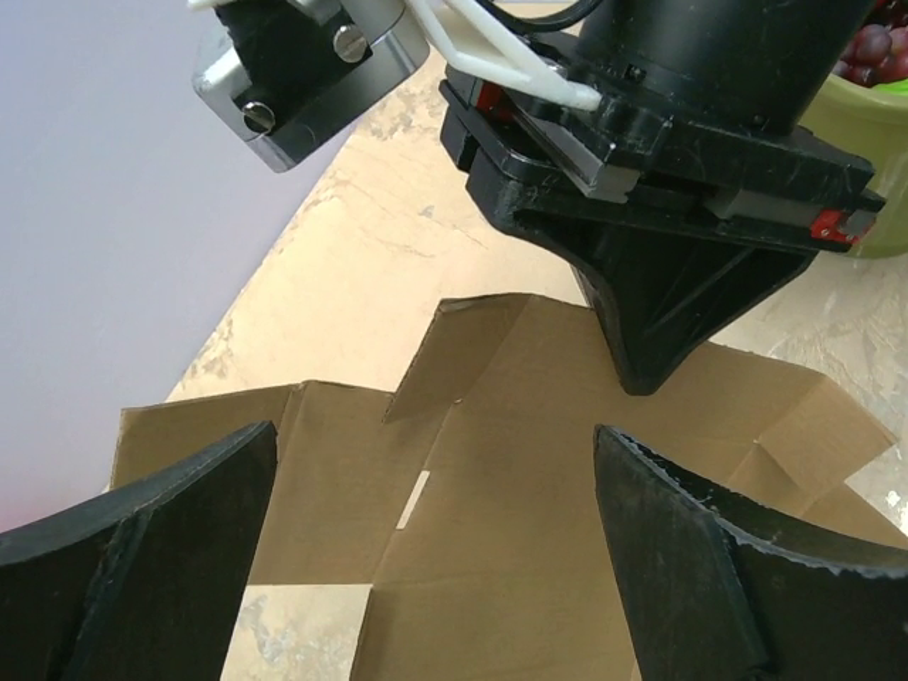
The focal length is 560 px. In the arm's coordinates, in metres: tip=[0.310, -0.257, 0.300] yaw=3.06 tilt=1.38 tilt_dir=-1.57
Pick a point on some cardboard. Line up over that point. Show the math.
Cardboard: pixel (490, 578)
Where the gripper would land: (520, 508)
Offset right in the picture: about -0.021 m
Offset up in the picture: about -0.022 m
Picture right, in the arm's axes = (cos(yaw), sin(yaw)) = (cos(3.06), sin(3.06)) = (-0.997, 0.082)
Picture up, in the arm's axes = (-sin(yaw), cos(yaw)) = (-0.082, -0.997)
Move = offset right * picture right + offset up * picture up = -0.021 * (-0.997, 0.082) + (-0.022) * (-0.082, -0.997) = (0.023, 0.020) m
Target = tip + move = (0.310, -0.257) + (0.023, 0.020) = (0.333, -0.237) m
Length of the move = sqrt(0.023^2 + 0.020^2) = 0.030 m
Already lined up (within 0.02 m)? 0.030 >= 0.02, so no
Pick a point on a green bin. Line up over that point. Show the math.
Green bin: pixel (859, 119)
Where the gripper would land: (520, 508)
Offset right in the picture: about 0.194 m
Offset up in the picture: about 0.207 m
Picture right, in the arm's axes = (cos(yaw), sin(yaw)) = (cos(3.06), sin(3.06)) = (-0.997, 0.082)
Picture up, in the arm's axes = (-sin(yaw), cos(yaw)) = (-0.082, -0.997)
Move = offset right * picture right + offset up * picture up = 0.194 * (-0.997, 0.082) + 0.207 * (-0.082, -0.997) = (-0.210, -0.190) m
Target = tip + move = (0.310, -0.257) + (-0.210, -0.190) = (0.100, -0.447) m
Length of the move = sqrt((-0.210)^2 + (-0.190)^2) = 0.283 m
Already lined up (within 0.02 m)? 0.283 >= 0.02, so no
